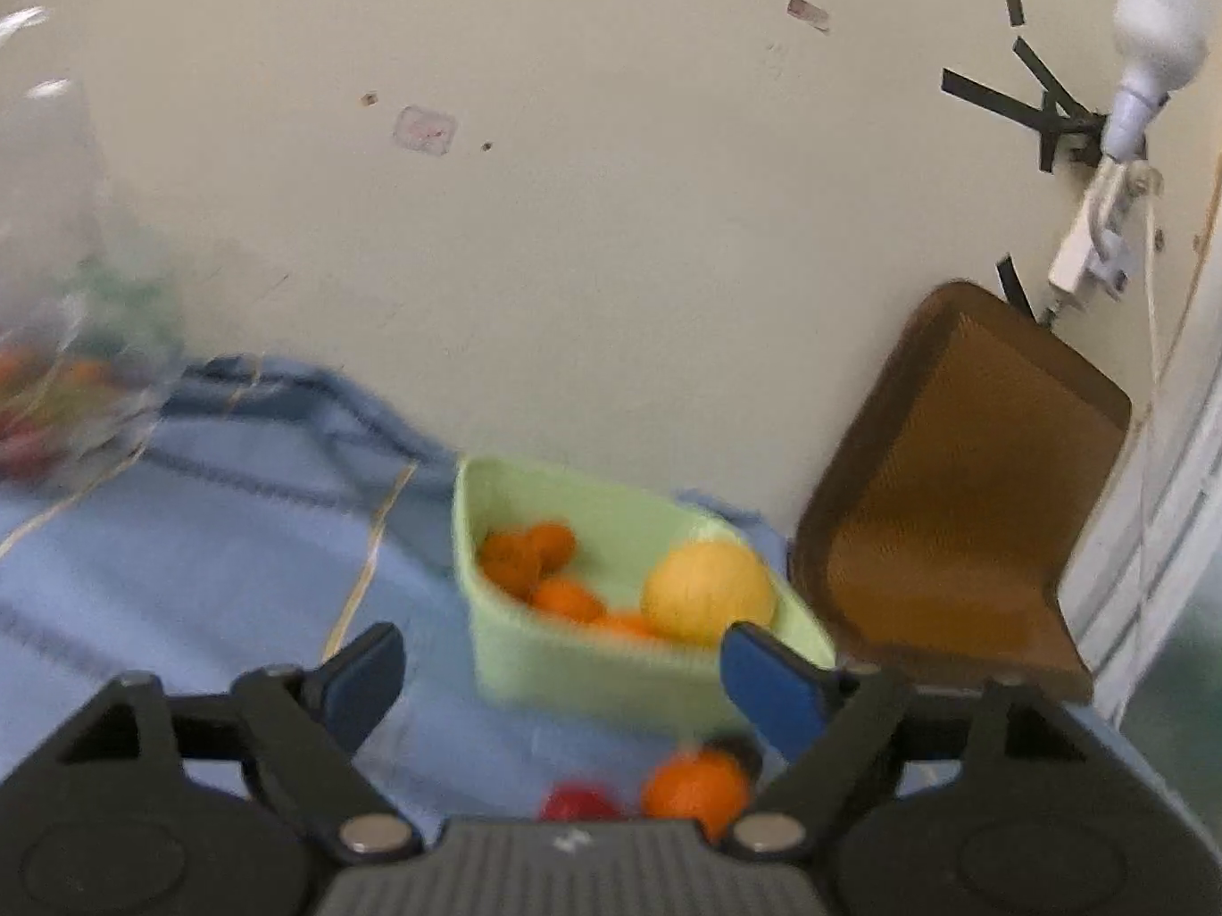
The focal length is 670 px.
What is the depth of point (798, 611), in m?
0.314
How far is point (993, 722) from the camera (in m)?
0.073
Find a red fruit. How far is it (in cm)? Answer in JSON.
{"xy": [572, 798], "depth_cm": 19.5}
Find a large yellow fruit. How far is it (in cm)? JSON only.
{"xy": [711, 585], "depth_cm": 29.3}
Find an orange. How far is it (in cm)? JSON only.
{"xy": [562, 597], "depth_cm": 29.5}
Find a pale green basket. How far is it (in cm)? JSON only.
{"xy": [543, 662], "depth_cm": 23.9}
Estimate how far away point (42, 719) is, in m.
0.153
